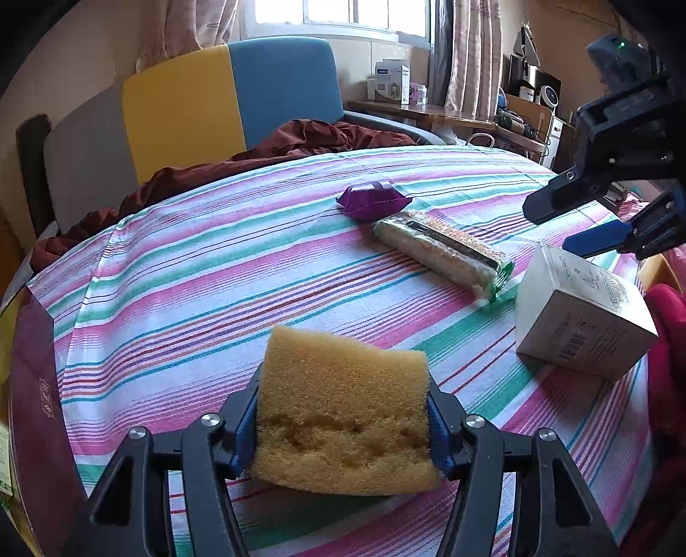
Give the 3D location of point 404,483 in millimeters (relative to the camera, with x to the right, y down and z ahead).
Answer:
(23, 66, 75)

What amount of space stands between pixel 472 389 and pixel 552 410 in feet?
0.180

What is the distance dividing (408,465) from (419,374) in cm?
3.7

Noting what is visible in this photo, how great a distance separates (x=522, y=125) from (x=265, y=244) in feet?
5.967

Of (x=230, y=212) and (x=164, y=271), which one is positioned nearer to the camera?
(x=164, y=271)

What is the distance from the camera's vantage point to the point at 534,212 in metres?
0.111

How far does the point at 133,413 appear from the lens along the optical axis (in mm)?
102

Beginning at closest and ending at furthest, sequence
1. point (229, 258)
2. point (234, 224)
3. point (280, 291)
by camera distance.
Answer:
point (280, 291) → point (229, 258) → point (234, 224)

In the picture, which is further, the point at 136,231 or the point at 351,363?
the point at 136,231

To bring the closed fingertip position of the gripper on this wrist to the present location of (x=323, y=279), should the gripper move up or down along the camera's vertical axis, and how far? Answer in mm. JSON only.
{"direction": "up", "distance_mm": 48}

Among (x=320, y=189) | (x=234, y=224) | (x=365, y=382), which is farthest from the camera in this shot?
(x=320, y=189)

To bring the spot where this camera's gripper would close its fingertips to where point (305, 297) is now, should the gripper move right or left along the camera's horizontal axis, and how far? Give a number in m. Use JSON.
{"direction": "left", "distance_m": 0.022}

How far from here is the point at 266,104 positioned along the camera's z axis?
2.168 ft

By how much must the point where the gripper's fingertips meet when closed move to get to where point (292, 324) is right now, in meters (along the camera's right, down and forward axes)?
(-0.028, -0.020, 0.017)

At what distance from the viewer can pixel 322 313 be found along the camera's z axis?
0.154 meters

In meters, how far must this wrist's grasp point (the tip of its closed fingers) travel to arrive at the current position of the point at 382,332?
0.031

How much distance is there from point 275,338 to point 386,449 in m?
0.061

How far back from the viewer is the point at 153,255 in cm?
19.9

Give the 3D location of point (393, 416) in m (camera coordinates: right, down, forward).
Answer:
(0.019, 0.043, 0.089)

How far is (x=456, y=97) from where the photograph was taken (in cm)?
109.0

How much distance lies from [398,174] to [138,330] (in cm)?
33.4

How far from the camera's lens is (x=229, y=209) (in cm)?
25.1

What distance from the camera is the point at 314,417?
8.7 centimetres

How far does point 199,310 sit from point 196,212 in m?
0.159

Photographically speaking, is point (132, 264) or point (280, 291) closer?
point (280, 291)

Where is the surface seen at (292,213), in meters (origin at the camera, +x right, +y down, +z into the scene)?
(-0.047, -0.082, 0.239)

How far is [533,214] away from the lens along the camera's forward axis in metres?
0.112
